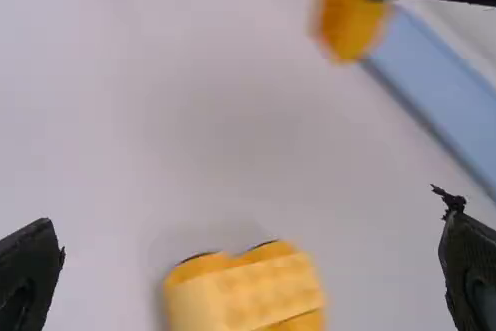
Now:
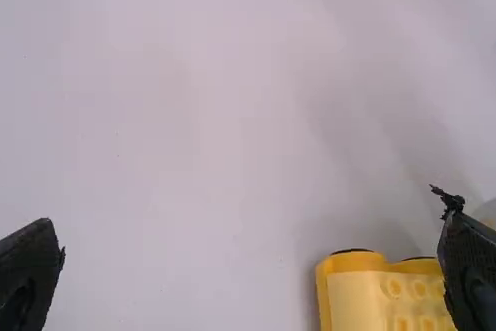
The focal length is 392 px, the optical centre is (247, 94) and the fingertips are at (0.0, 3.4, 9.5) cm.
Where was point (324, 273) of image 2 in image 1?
[172, 285]
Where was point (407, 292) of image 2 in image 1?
[249, 282]
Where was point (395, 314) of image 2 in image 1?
[239, 306]
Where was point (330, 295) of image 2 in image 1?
[179, 304]
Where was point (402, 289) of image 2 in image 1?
[245, 280]
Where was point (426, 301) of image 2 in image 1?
[268, 285]
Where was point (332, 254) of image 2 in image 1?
[179, 264]
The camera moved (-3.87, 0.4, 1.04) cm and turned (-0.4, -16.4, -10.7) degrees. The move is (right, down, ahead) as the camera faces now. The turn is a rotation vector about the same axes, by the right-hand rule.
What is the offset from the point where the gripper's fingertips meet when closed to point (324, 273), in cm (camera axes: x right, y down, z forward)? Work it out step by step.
Match in image 1: (172, 285)
Lens distortion: small
Without the rotation = (172, 285) rotated by (0.4, 16.4, 10.7) degrees = (252, 270)
Disparity in x = 252 − 324 = -72 px
Pixels from centre = 252 − 247 = 5 px
Depth = (focal length × move right − pixels from centre × move ahead) ÷ disparity = (392 × (-3.87) − 5 × 1.04) ÷ (-72) = (-1517.04 − 5.2) ÷ (-72) = -1522.24 ÷ (-72) = 21.1 cm
Right of the camera = (x − centre x) × depth ÷ focal length = (324 − 247) × 21.1 ÷ 392 = 4.1 cm
Down from the camera = (y − centre y) × depth ÷ focal length = (273 − 94) × 21.1 ÷ 392 = 9.6 cm
From the fingertips = (right, down, depth) − fingertips = (4.1, 9.6, 21.1) − (0.0, 3.4, 9.5) = (4.1, 6.2, 11.6) cm
Is that point where the fingertips would close? no
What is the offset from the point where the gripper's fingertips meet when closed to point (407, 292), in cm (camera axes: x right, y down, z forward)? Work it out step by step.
Match in image 1: (249, 282)
Lens distortion: small
Without the rotation = (249, 282) rotated by (0.4, 16.4, 10.7) degrees = (327, 292)
Disparity in x = 327 − 407 = -80 px
Pixels from centre = 327 − 247 = 80 px
Depth = (focal length × move right − pixels from centre × move ahead) ÷ disparity = (392 × (-3.87) − 80 × 1.04) ÷ (-80) = (-1517.04 − 83.2) ÷ (-80) = -1600.24 ÷ (-80) = 20.0 cm
Right of the camera ≈ 8.3 cm
Down from the camera ≈ 10.2 cm
From the fingertips = (right, down, depth) − fingertips = (8.3, 10.2, 20.0) − (0.0, 3.4, 9.5) = (8.3, 6.8, 10.5) cm
Is that point where the fingertips would close? no
